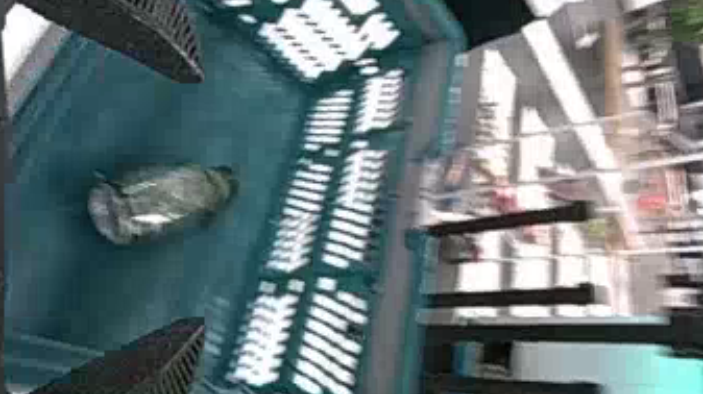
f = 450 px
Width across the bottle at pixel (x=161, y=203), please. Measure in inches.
2.3 inches
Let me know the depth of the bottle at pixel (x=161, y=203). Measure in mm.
407 millimetres
